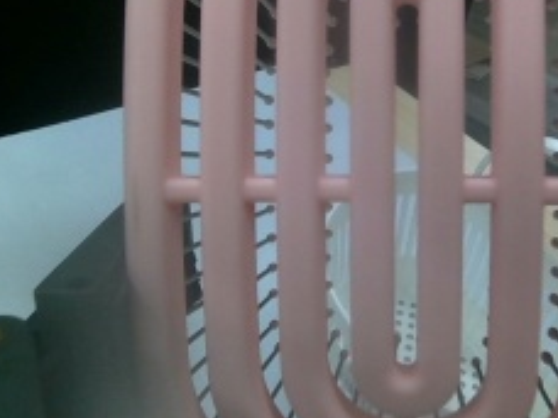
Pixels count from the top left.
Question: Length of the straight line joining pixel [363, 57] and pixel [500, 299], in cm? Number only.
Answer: 3.4

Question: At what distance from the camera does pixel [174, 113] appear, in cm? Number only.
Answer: 7.5

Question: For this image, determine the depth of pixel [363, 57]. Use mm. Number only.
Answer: 63

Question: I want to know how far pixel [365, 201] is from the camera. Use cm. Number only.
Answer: 6.5

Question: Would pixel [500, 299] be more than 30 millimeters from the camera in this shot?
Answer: yes

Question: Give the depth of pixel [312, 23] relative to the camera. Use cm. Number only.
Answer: 6.5

